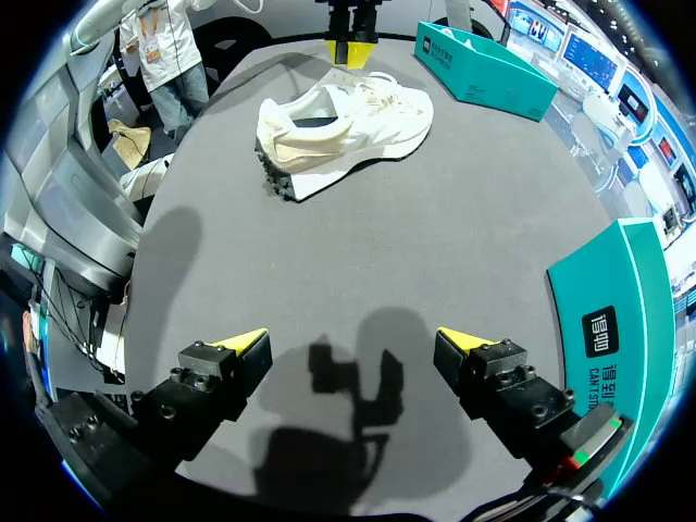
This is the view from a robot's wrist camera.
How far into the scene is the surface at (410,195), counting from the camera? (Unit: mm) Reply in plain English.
284 millimeters, roughly.
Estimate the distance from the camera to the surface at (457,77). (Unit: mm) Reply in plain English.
It's roughly 378 millimeters from the lens.
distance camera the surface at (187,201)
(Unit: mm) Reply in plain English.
I'd say 284 millimeters.
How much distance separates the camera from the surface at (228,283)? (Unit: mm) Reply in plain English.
Its depth is about 233 millimeters.
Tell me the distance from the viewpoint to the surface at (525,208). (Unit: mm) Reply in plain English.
281 millimeters.
